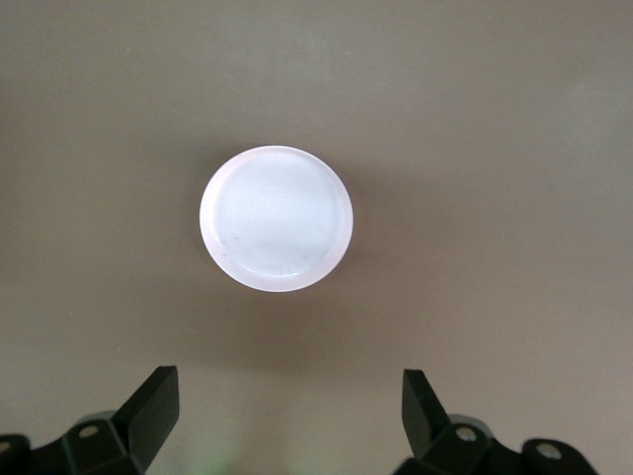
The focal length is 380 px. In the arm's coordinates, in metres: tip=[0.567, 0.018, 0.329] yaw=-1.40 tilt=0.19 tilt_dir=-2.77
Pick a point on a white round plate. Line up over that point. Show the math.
White round plate: pixel (278, 215)
Going straight down, the gripper lands at: (297, 208)
Gap right in the image ≈ -0.024 m
Gap up in the image ≈ -0.008 m
Image right, in the arm's axes = (cos(yaw), sin(yaw)) = (cos(-1.40), sin(-1.40)) = (0.170, -0.985)
Image up, in the arm's axes = (-sin(yaw), cos(yaw)) = (0.985, 0.170)
Move = gap right * image right + gap up * image up = -0.024 * (0.170, -0.985) + (-0.008) * (0.985, 0.170) = (-0.012, 0.022) m
Target = tip + move = (0.567, 0.018) + (-0.012, 0.022) = (0.555, 0.040) m
Distance to move = sqrt((-0.012)^2 + 0.022^2) = 0.025 m
Lined up before moving (within 0.02 m)? 0.025 >= 0.02, so no
